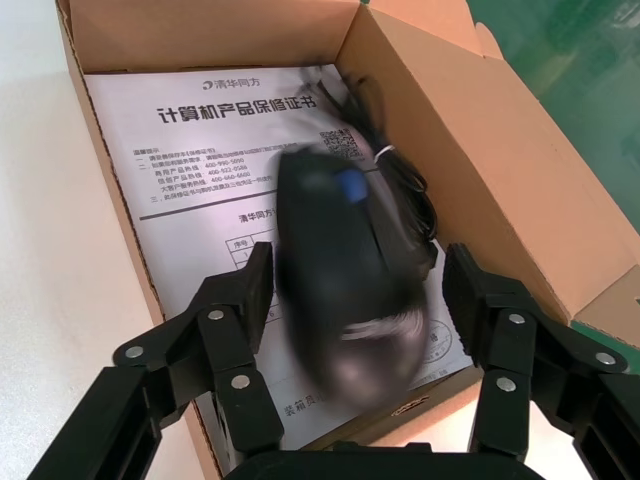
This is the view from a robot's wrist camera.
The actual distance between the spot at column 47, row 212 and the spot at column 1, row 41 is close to 11.4 cm.
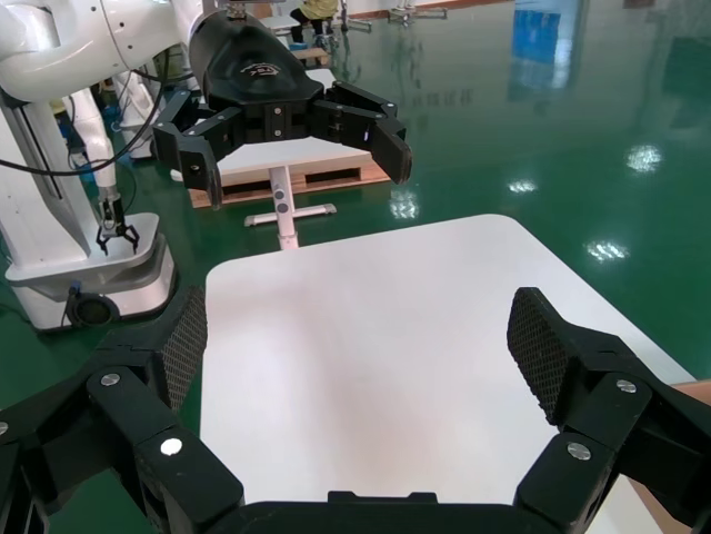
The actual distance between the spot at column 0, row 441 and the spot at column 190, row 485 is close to 3.8 cm.
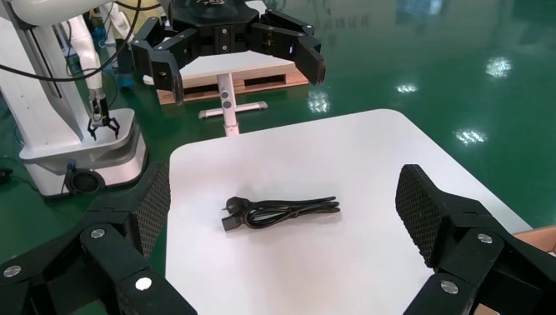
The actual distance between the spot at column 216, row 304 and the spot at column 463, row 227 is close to 45.6 cm.
